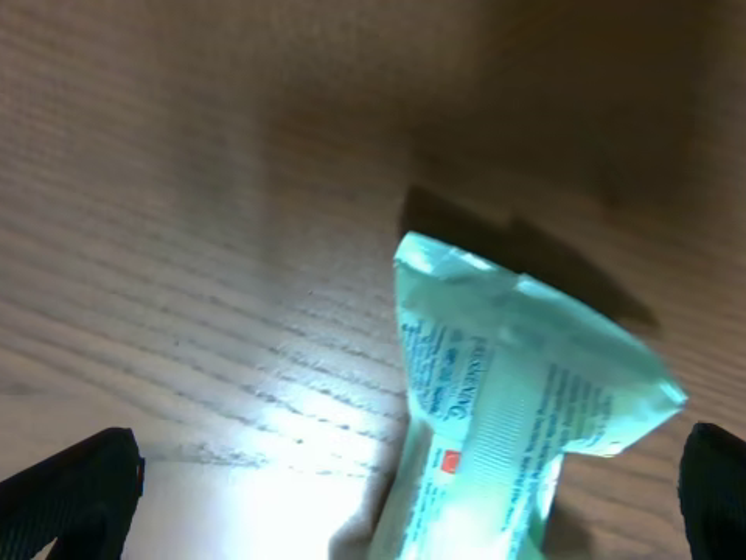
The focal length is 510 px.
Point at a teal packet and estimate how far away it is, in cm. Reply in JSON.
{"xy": [538, 386], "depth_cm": 11.6}
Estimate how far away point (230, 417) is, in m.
0.158
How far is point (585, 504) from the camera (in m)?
0.166
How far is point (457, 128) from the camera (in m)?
0.140
